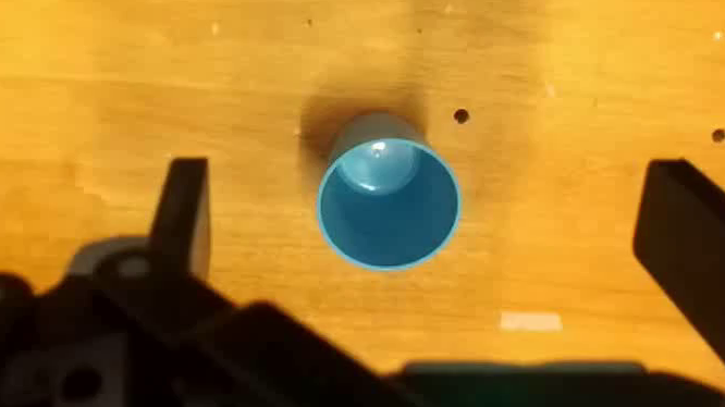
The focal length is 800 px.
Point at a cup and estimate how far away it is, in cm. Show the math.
Pixel: (388, 207)
Edges: (317, 208), (459, 199)
Apparent size = √((459 − 317)² + (208 − 199)²) = 142 px
Real size ≈ 8.3 cm
Distance = focal length × real size ÷ apparent size = 800 × 8.3 ÷ 142 = 46.8 cm
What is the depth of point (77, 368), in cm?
11.1
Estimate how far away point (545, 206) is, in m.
0.516
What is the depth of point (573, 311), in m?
0.534
